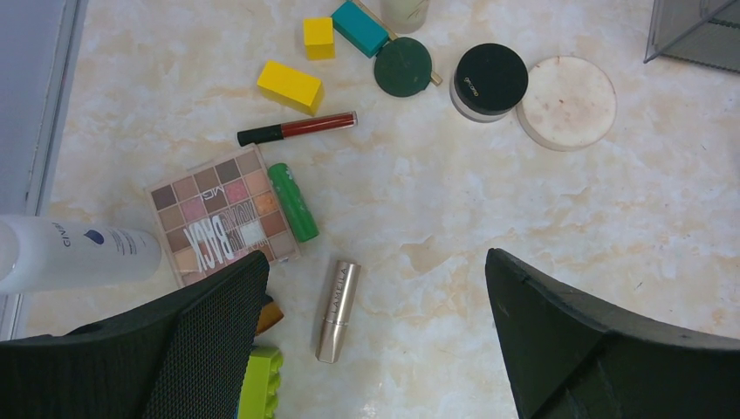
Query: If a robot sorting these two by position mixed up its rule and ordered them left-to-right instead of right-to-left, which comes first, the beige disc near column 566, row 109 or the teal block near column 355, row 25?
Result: The teal block.
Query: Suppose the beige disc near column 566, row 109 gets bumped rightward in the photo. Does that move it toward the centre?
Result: No.
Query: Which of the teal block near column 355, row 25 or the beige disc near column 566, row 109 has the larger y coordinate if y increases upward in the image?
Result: The teal block.
